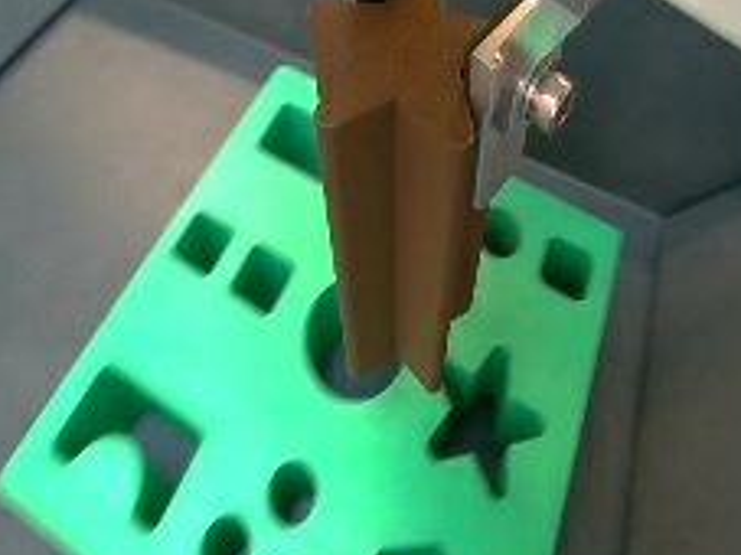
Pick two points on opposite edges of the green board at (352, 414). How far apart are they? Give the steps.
Physical span ≈ 22.9 cm
Opposite edges: (120, 300), (559, 517)
Span in the image = √((559 - 120)² + (517 - 300)²) = 490 px
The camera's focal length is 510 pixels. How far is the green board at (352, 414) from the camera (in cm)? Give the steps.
Depth = focal length · physical span / span in the image = 510 · 22.9 / 490 = 23.8 cm
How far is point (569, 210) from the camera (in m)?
0.296
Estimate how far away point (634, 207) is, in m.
0.358
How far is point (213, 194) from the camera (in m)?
0.295
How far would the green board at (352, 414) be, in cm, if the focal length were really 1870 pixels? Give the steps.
Depth = focal length · physical span / span in the image = 1870 · 22.9 / 490 = 87.4 cm
